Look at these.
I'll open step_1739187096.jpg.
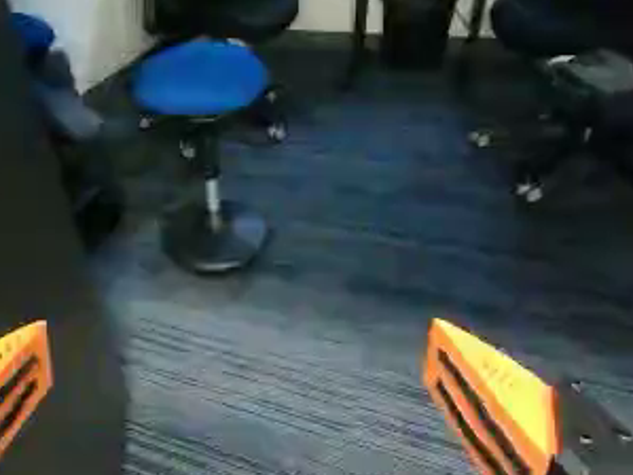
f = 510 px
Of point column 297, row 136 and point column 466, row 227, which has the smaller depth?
Of point column 297, row 136 and point column 466, row 227, the shallower in depth is point column 466, row 227.
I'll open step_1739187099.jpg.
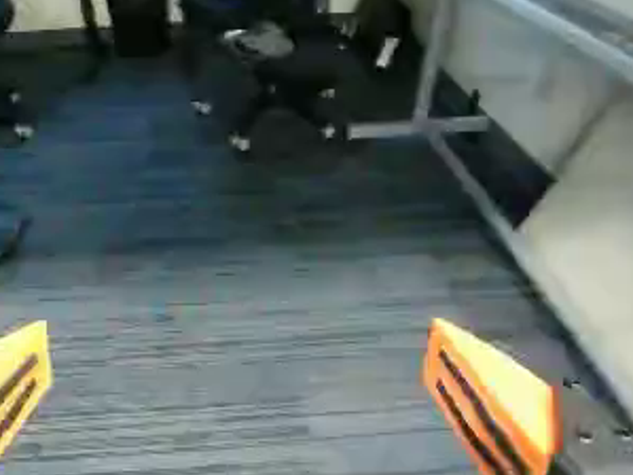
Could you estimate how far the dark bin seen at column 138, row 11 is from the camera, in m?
The dark bin seen at column 138, row 11 has a depth from the camera of 2.6 m.
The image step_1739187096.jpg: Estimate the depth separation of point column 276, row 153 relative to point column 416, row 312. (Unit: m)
From the camera, point column 276, row 153 is more distant than point column 416, row 312 by 0.6 m.
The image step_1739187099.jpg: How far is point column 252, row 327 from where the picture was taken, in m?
Point column 252, row 327 lies at roughly 1.3 m from the camera.
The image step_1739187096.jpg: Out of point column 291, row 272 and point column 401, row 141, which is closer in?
Of point column 291, row 272 and point column 401, row 141, the one in front from the camera's view is point column 291, row 272.
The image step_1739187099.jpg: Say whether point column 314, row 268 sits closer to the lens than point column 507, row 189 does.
Yes.
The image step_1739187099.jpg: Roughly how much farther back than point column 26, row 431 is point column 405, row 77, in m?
Seen from the camera, point column 405, row 77 lies further off than point column 26, row 431 by about 1.6 m.
